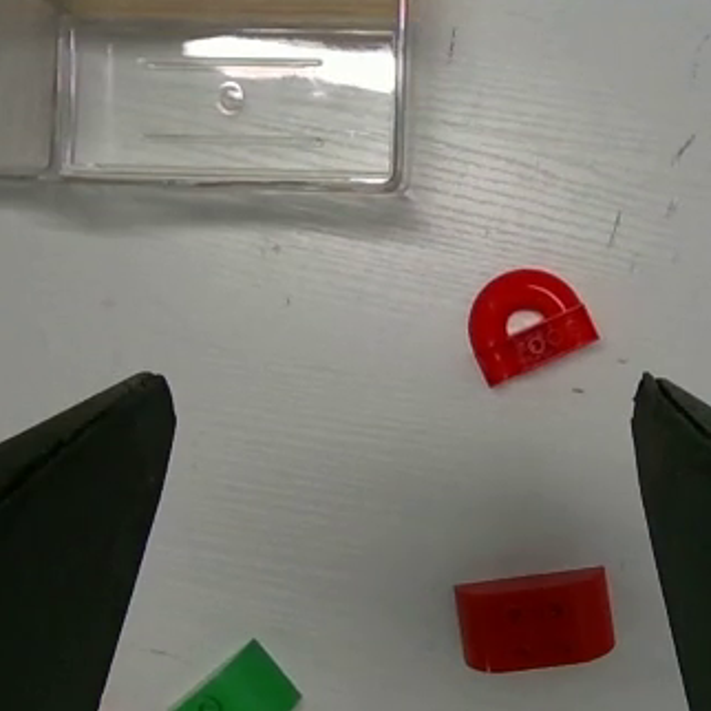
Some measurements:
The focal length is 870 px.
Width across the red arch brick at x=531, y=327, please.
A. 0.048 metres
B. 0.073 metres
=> A.
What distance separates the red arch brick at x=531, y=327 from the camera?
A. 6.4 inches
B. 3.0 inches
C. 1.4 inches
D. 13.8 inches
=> D.
